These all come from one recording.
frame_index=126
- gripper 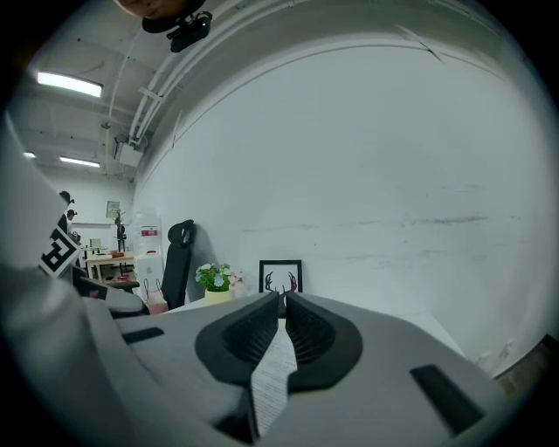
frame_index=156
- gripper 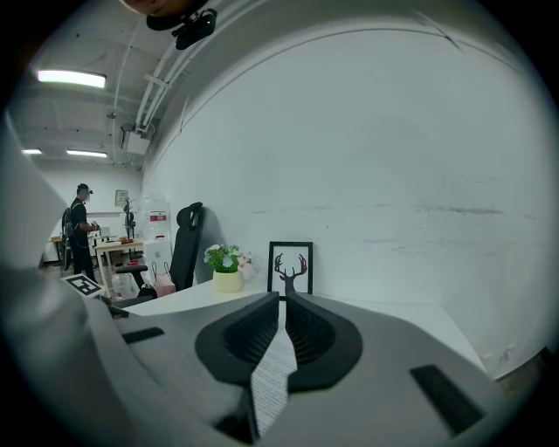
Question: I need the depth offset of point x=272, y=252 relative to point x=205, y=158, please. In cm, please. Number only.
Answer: -34.5

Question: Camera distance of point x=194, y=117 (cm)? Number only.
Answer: 97.7

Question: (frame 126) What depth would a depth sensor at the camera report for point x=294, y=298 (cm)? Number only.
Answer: 9.2

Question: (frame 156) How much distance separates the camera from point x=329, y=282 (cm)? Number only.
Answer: 41.9

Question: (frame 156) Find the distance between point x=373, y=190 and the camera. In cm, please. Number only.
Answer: 34.7

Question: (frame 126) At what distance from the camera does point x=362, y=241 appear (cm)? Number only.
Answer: 37.4

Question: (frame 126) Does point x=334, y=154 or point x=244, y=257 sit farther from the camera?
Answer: point x=244, y=257

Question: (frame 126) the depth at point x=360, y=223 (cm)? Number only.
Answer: 38.0

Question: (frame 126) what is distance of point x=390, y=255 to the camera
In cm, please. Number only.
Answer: 33.1

